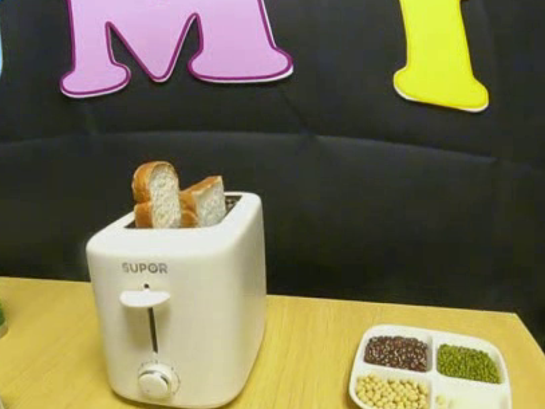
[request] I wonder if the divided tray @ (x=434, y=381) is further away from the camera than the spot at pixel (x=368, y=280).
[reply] No.
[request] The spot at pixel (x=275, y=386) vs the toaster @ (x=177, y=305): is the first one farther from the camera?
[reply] Yes.
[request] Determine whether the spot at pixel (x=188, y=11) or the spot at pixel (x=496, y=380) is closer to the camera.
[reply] spot at pixel (x=496, y=380)
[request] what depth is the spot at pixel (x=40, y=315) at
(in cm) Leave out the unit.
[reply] 48.8
